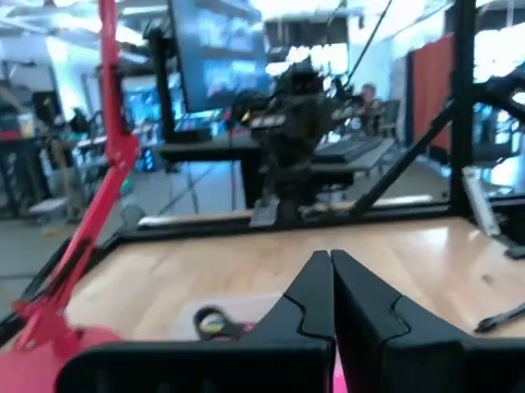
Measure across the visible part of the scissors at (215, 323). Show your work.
Actual size ≈ 6.3 cm
Opposite edges: (194, 323), (248, 323)
Apparent size = 248 - 194 = 54 px
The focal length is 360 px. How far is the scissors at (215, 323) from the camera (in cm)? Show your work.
Distance from the camera = focal length · actual size / apparent size = 360 · 6.3 / 54 = 42.0 cm
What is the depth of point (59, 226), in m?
3.643
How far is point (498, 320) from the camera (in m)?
0.396
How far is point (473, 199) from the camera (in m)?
0.690
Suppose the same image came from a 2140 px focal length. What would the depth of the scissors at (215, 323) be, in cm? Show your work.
Distance from the camera = focal length · actual size / apparent size = 2140 · 6.3 / 54 = 249.7 cm
